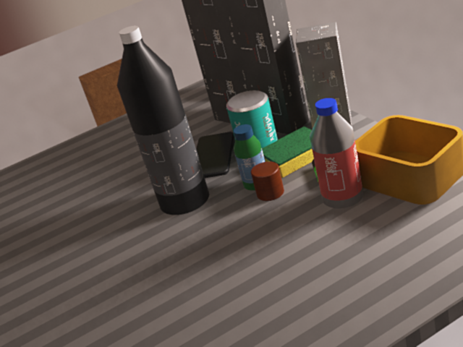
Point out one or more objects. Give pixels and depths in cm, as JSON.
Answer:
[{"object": "cylinder", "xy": [267, 181], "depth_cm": 107.6}, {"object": "sponge", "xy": [290, 151], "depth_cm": 115.4}]

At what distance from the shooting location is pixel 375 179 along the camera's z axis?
1.036 meters

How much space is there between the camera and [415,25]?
389.8cm

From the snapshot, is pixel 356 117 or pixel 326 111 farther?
pixel 356 117

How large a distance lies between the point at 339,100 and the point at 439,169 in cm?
26.5

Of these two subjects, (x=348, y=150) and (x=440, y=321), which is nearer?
(x=440, y=321)

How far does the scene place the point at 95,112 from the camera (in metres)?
3.321

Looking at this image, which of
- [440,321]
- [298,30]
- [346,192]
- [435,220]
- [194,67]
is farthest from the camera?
[194,67]

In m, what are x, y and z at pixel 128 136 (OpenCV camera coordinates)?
(-0.217, -0.078, 1.423)

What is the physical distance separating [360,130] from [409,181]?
9.90 inches

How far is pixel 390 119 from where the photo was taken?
3.596ft

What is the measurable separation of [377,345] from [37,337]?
469 millimetres

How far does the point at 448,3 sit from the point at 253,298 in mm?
3606

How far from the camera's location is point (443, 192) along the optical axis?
3.292ft

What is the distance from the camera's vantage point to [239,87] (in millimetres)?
1285

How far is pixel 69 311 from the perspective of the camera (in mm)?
980

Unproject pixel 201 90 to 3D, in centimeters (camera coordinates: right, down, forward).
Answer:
(-6.8, -19.0, 153.7)

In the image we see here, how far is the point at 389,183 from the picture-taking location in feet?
3.343
